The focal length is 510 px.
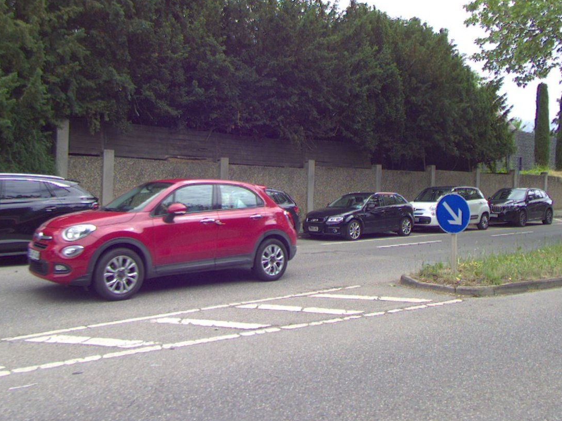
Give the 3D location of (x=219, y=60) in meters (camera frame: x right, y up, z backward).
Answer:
(-1.94, 4.50, -15.60)

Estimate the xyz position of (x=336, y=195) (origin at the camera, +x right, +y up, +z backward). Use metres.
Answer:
(1.81, 0.51, -17.23)

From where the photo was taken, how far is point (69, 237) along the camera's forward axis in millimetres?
9710

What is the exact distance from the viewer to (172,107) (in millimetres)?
15053

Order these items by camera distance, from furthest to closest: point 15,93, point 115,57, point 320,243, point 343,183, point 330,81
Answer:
point 343,183
point 330,81
point 115,57
point 15,93
point 320,243

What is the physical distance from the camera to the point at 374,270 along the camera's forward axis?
8.88 metres

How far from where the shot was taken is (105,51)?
1358 centimetres

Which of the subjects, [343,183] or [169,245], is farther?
[343,183]

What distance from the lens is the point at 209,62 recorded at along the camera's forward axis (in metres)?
15.3

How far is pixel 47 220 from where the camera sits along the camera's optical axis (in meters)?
9.67

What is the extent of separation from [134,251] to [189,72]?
996 cm

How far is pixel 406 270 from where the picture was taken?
26.9ft

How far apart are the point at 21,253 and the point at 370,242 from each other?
833cm

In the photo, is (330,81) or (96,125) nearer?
(96,125)

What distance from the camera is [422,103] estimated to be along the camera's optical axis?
22.1 metres

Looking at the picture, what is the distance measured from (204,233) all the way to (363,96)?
1438 centimetres

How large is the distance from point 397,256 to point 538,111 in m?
30.7

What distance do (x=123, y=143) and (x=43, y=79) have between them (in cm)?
278

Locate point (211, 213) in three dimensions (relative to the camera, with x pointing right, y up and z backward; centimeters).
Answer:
(-103, -5, -755)

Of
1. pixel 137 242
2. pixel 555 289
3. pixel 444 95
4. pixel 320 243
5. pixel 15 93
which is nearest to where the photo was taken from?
pixel 137 242

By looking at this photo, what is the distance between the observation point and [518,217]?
22319mm

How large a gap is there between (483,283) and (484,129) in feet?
70.4

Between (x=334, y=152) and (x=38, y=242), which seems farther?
(x=334, y=152)
